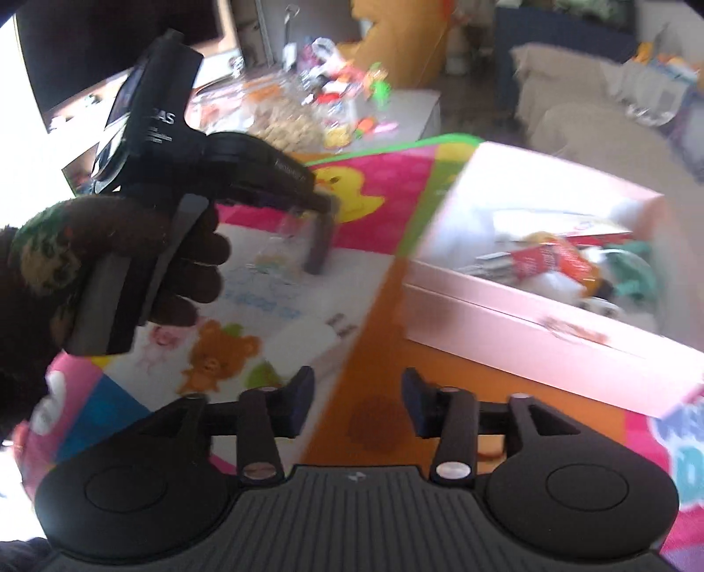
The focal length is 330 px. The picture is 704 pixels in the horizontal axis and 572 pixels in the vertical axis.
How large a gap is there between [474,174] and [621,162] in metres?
0.699

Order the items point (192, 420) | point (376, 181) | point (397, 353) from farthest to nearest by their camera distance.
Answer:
1. point (376, 181)
2. point (397, 353)
3. point (192, 420)

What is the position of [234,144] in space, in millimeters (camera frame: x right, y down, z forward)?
(-66, -82, 154)

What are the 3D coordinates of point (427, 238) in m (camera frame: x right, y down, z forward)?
(0.040, -0.033, 0.182)

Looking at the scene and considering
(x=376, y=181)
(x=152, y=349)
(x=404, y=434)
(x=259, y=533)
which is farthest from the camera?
(x=376, y=181)

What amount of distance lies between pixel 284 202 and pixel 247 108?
47.6 centimetres

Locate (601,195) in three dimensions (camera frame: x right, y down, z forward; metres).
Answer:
(0.235, -0.098, 0.239)

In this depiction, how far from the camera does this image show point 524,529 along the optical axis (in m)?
0.038

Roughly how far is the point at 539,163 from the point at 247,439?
1.033ft

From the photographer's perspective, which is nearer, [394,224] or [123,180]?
[123,180]

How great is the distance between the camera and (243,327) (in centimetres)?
24.1

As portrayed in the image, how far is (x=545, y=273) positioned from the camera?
204mm

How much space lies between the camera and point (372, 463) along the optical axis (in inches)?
6.41

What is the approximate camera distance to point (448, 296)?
6.91 inches

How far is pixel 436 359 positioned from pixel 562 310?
0.088 meters

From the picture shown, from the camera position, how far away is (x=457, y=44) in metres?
2.653

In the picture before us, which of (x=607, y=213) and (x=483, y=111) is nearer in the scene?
(x=607, y=213)

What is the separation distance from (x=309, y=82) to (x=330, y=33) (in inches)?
126.86

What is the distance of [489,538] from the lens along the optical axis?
0.038 meters

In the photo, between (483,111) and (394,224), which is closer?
(394,224)

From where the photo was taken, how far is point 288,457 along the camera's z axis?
0.170 meters

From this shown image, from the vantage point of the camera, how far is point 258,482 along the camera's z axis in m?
0.052

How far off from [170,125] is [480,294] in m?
0.183
